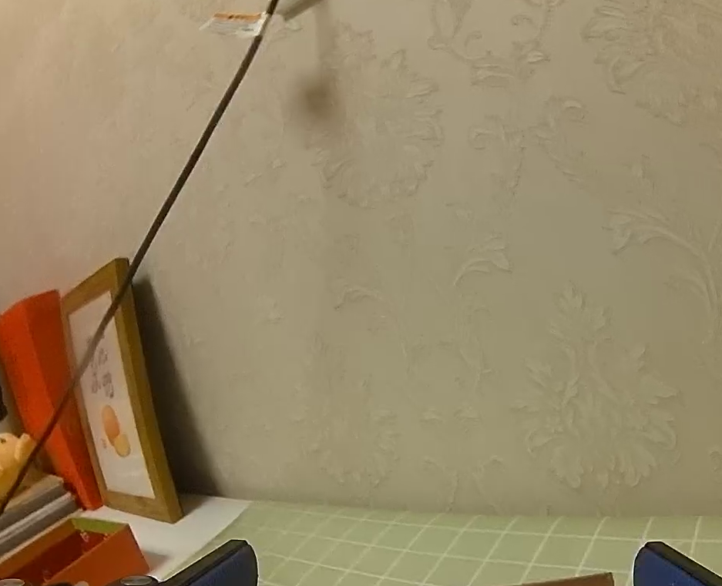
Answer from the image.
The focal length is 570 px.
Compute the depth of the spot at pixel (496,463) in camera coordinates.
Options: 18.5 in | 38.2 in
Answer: 18.5 in
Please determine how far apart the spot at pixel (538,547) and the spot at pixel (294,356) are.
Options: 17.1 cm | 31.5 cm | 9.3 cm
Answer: 31.5 cm
